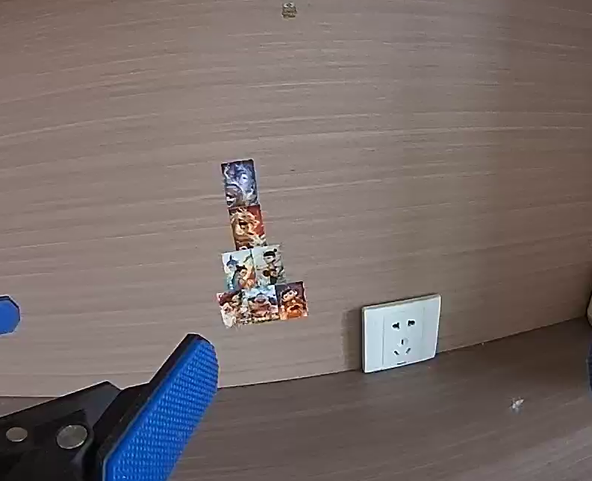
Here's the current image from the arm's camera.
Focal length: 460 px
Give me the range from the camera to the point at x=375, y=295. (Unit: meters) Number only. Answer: 0.446
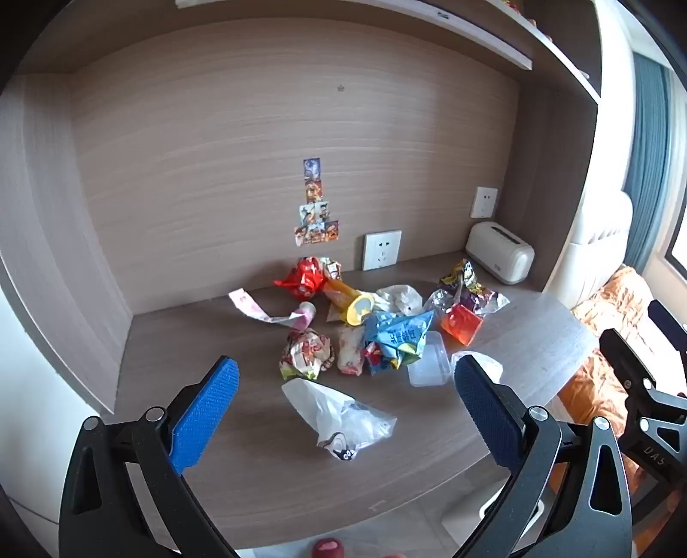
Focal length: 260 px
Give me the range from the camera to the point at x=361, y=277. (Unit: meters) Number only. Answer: 0.540
